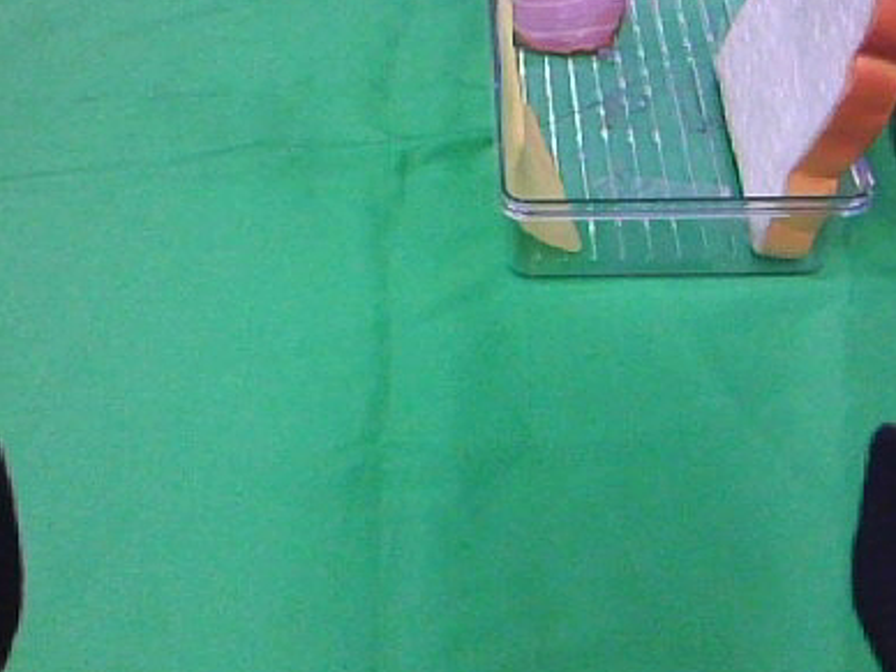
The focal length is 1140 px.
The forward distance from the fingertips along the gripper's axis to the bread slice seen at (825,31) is 290 mm.
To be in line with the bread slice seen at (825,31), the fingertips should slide 140 mm to the right.
